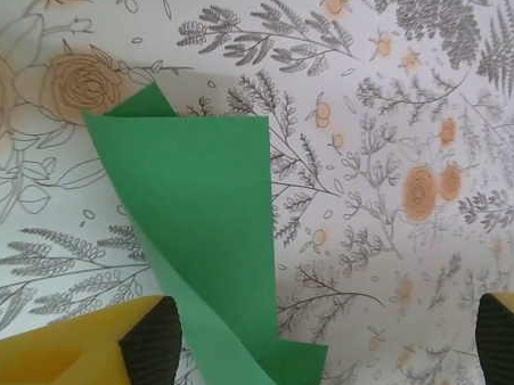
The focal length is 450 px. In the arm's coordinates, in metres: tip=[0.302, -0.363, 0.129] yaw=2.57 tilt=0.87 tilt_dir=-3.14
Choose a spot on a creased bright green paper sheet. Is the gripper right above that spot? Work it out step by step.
Creased bright green paper sheet: at (190, 178)
Going straight down, the gripper lands at: (126, 238)
Error right in the picture ≈ 0.020 m
Error up in the picture ≈ 0.023 m
Picture right, in the arm's axes = (cos(yaw), sin(yaw)) = (cos(2.57), sin(2.57)) = (-0.841, 0.541)
Picture up, in the arm's axes = (-sin(yaw), cos(yaw)) = (-0.541, -0.841)
Move = error right * picture right + error up * picture up = 0.020 * (-0.841, 0.541) + 0.023 * (-0.541, -0.841) = (-0.029, -0.009) m
New position = tip + move = (0.302, -0.363) + (-0.029, -0.009) = (0.273, -0.372) m
Distance to move = sqrt((-0.029)^2 + (-0.009)^2) = 0.030 m
Lined up (within 0.02 m)? 0.030 >= 0.02, so no
